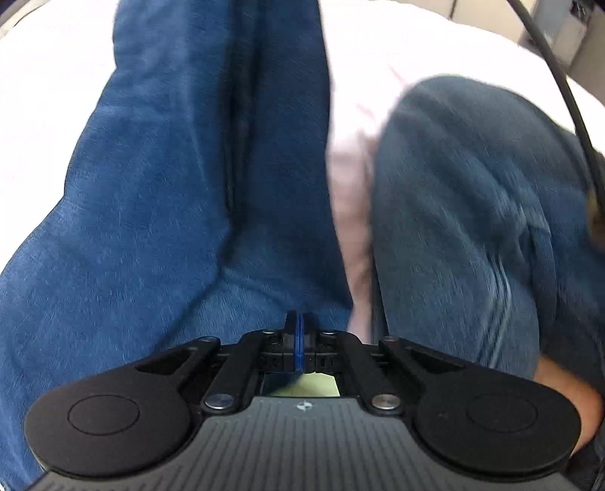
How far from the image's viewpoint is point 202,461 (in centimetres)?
4.0

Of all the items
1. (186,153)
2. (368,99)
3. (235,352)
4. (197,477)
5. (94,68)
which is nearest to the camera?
(197,477)

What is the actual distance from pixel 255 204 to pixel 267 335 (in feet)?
0.326

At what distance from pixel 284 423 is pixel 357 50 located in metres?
0.365

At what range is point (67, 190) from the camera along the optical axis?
0.621ft

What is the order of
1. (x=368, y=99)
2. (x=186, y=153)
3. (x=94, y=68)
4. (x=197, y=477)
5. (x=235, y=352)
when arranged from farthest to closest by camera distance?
(x=94, y=68) → (x=368, y=99) → (x=186, y=153) → (x=235, y=352) → (x=197, y=477)

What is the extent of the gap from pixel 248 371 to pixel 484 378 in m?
0.067

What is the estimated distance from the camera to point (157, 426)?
0.047 metres

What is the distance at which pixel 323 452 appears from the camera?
0.147 feet

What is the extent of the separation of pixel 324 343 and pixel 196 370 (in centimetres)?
5.2

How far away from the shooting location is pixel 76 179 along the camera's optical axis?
0.192 meters

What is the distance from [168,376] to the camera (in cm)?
6.6

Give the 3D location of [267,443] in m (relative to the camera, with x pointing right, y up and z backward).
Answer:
(-0.008, -0.038, -0.047)

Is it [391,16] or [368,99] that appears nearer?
[368,99]

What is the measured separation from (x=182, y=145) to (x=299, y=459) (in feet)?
0.677

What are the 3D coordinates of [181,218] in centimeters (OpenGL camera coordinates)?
(-8.4, 2.3, -18.0)

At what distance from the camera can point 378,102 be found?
0.782ft

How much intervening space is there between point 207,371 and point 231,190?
0.428 feet

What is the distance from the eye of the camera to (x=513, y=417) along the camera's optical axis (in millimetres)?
44

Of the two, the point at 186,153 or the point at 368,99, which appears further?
the point at 368,99

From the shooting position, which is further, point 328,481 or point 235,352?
point 235,352

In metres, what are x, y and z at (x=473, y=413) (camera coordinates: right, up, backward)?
(0.039, -0.037, -0.049)

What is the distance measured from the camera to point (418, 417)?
2.04 inches
